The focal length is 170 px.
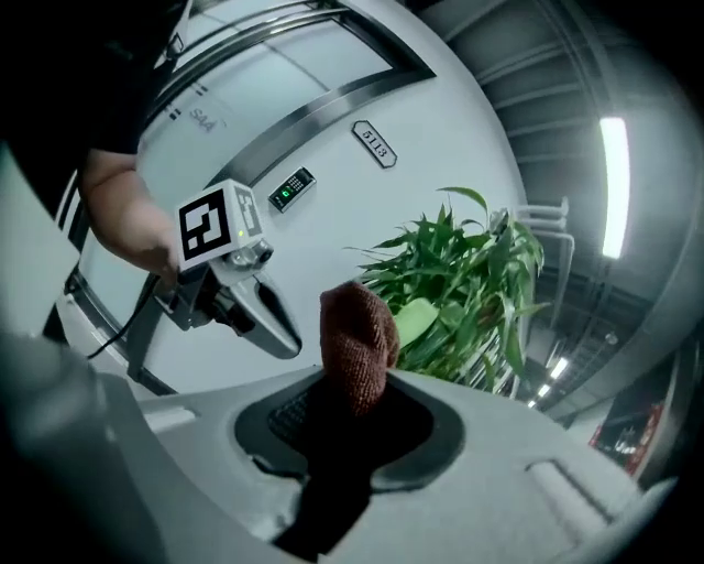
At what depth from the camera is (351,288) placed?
3.76 inches

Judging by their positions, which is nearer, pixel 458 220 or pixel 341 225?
pixel 341 225

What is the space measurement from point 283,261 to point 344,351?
639 mm

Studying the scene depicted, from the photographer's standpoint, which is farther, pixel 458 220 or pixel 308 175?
pixel 458 220

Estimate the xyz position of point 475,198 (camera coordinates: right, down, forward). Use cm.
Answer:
(37.9, -26.1, 41.5)

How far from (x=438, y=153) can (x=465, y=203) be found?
35.3cm

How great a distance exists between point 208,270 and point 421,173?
3.160 ft

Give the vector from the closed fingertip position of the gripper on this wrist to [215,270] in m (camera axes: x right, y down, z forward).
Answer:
(-0.113, -0.064, 0.012)

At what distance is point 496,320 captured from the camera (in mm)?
290

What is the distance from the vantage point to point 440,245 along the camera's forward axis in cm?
46.0

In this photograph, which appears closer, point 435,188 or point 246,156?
point 246,156

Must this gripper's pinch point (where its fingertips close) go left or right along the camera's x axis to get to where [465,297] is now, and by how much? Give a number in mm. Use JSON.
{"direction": "right", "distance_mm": 307}

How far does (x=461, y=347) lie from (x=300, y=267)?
24.07 inches

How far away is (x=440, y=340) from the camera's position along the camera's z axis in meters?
0.268

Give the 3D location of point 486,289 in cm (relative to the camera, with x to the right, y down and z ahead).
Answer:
(31.5, 1.5, 33.1)

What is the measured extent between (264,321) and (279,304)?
4.4cm

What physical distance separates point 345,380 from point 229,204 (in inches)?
6.34

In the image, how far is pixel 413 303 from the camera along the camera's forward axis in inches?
11.04

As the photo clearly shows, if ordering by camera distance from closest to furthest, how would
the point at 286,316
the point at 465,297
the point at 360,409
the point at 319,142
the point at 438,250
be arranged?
the point at 360,409 < the point at 286,316 < the point at 465,297 < the point at 438,250 < the point at 319,142

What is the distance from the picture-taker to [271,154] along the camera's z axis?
508 mm

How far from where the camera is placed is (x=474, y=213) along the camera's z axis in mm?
922

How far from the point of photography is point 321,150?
1.892ft

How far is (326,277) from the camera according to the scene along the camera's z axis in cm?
71.0

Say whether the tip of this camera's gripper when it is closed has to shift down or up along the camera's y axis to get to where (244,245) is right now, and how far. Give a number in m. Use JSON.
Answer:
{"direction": "up", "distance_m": 0.087}

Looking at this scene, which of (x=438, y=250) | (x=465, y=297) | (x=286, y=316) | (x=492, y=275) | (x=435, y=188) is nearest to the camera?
(x=286, y=316)

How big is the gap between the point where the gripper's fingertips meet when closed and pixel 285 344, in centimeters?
8.8

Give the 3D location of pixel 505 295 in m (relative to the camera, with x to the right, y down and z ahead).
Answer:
(0.338, 0.029, 0.293)
